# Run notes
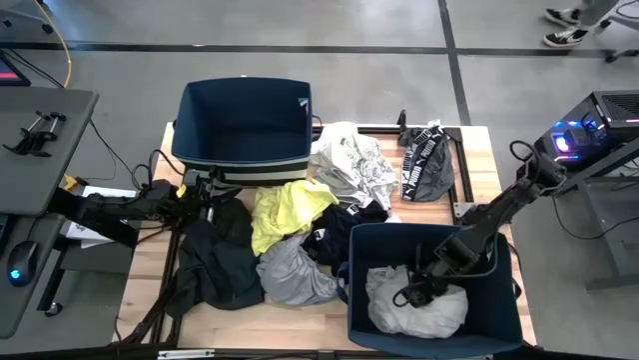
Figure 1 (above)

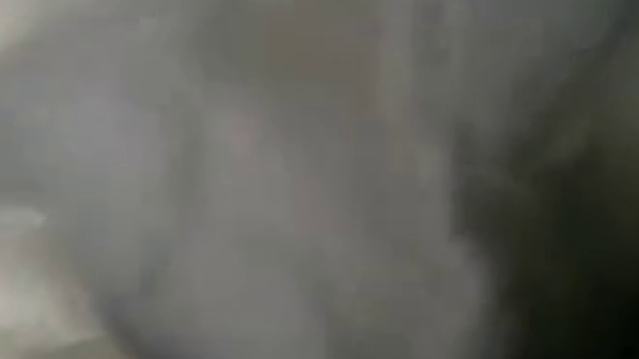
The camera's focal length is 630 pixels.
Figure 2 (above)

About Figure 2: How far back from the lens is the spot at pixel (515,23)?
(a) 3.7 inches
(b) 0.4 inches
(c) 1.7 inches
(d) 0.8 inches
a
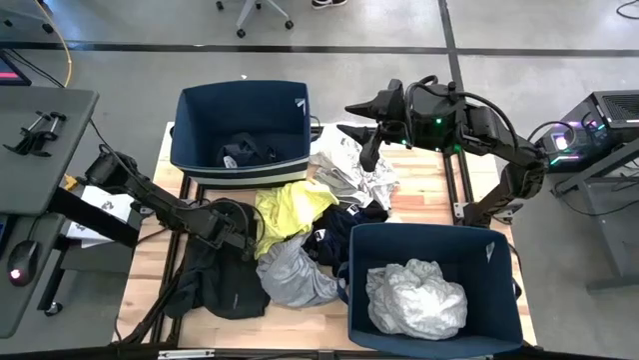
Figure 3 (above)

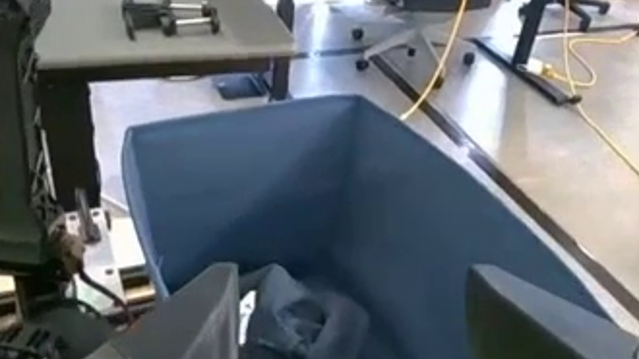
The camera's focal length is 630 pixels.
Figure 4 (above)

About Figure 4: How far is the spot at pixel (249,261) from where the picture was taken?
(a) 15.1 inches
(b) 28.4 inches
b
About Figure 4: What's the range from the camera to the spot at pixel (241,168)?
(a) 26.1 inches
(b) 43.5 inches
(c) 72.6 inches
a
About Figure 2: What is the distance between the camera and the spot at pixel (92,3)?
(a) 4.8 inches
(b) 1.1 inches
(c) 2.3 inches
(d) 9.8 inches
a
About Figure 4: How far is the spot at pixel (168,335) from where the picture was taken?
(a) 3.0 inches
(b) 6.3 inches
a
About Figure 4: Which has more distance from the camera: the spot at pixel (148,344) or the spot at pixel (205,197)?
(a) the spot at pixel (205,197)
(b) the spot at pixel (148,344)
a
